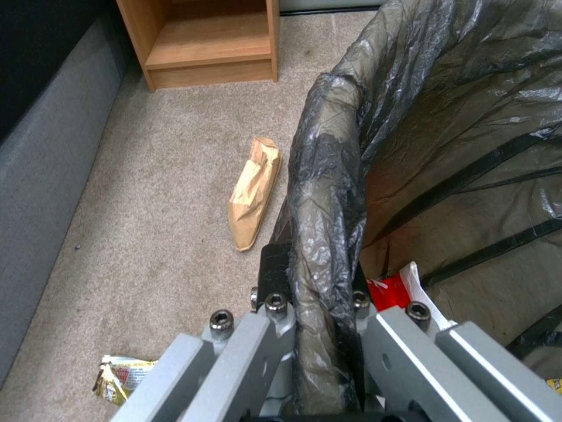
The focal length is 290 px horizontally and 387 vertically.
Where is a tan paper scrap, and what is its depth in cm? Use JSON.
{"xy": [254, 191], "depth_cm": 57.4}
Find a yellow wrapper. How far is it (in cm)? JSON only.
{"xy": [120, 378], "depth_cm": 44.2}
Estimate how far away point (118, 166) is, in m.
0.721
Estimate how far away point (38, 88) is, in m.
0.565
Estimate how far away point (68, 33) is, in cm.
64.1
